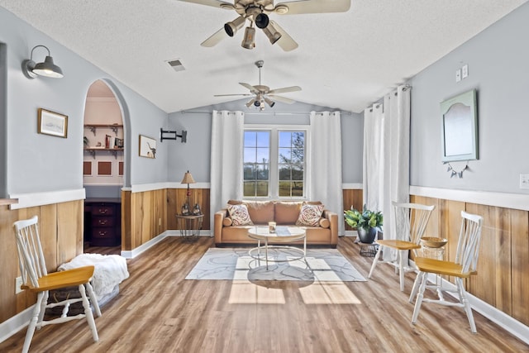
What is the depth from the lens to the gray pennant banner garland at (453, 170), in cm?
313.9
